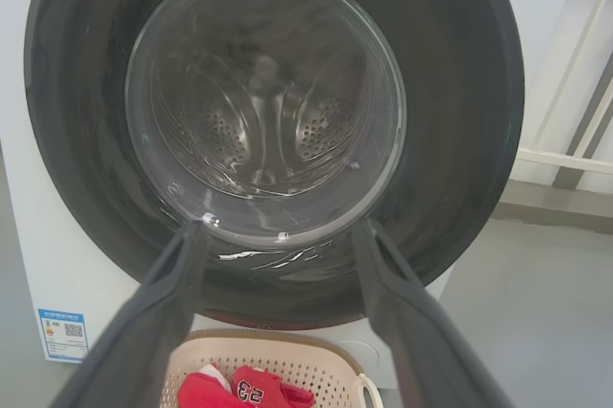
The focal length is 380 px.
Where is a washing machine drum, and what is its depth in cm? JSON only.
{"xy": [274, 59], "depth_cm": 44.1}
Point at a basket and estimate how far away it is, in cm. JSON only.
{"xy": [312, 365], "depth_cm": 58.8}
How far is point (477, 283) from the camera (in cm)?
104.0
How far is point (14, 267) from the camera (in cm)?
81.8
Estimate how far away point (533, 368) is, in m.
0.792
